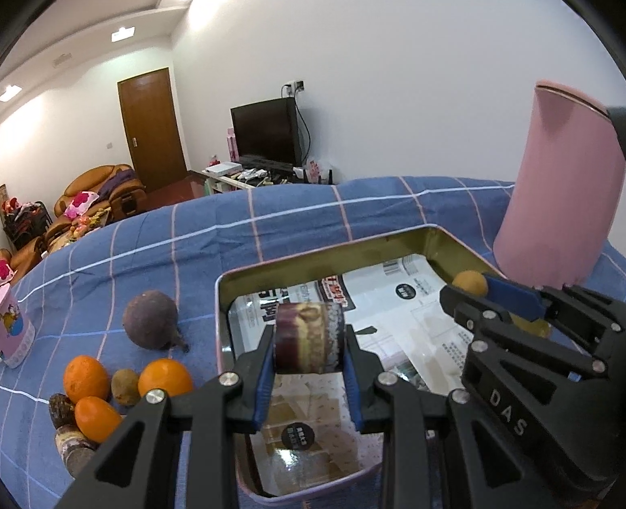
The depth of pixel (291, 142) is 139 centimetres.
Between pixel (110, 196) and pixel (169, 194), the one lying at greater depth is pixel (169, 194).
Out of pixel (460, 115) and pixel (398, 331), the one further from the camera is pixel (460, 115).
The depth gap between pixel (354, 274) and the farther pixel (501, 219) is 5 centimetres.
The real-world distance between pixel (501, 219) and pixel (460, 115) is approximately 77 centimetres.
